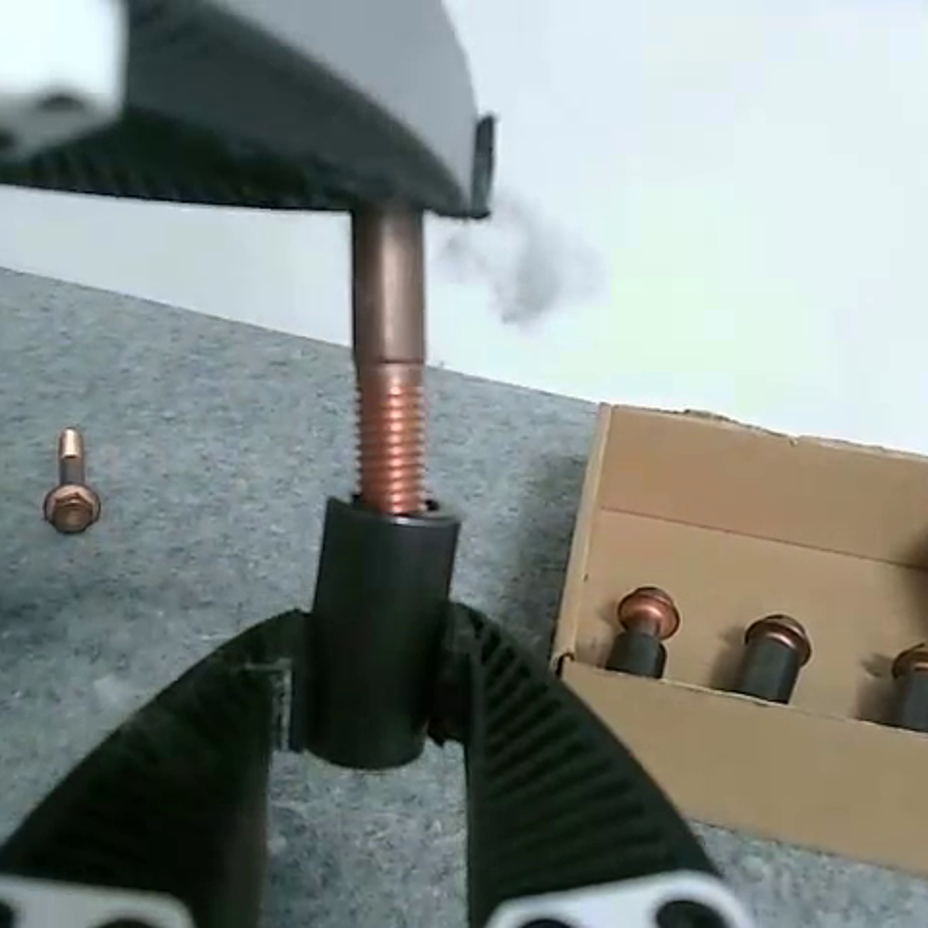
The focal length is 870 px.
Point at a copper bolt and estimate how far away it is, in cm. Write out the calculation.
Position in the image: (387, 236)
Edge pixels: (387, 207), (390, 513)
Size in pixels = √((390 − 387)² + (513 − 207)²) = 306 px
Physical size ≈ 4.0 cm
Distance = focal length × physical size / size in pixels = 870 × 4.0 / 306 = 11.4 cm
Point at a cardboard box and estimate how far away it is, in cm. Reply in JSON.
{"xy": [878, 546], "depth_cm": 35.4}
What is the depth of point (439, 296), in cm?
47.9
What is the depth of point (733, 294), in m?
0.42
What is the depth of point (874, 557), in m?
0.36
